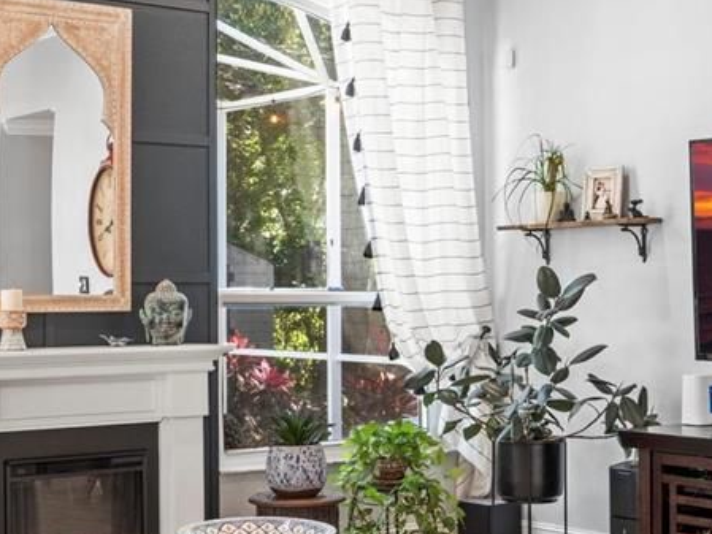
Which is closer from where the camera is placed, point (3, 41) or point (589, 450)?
point (3, 41)

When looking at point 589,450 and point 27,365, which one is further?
point 589,450

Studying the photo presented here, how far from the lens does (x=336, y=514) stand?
17.6ft

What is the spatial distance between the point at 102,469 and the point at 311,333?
139 cm

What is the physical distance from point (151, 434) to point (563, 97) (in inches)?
94.8

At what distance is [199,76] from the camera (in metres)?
5.49

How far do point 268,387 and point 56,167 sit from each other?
1.44m

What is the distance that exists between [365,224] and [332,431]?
0.95 metres

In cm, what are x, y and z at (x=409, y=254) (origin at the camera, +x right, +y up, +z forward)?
(24, 6, 603)

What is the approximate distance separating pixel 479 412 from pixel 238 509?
120 centimetres

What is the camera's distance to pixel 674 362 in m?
5.61

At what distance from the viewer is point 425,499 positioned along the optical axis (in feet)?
18.3

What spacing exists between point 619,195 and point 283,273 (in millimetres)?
1481

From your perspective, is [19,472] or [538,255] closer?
[19,472]

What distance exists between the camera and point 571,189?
603 cm

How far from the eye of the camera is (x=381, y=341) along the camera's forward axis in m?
6.23

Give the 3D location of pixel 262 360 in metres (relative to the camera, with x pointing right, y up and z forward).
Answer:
(-0.41, -0.41, 5.87)

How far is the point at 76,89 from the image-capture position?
5.11m

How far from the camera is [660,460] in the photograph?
5.03 metres

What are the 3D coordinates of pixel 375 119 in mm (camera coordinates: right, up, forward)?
(82, 645, 5957)

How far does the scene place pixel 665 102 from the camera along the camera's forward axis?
5.67 meters
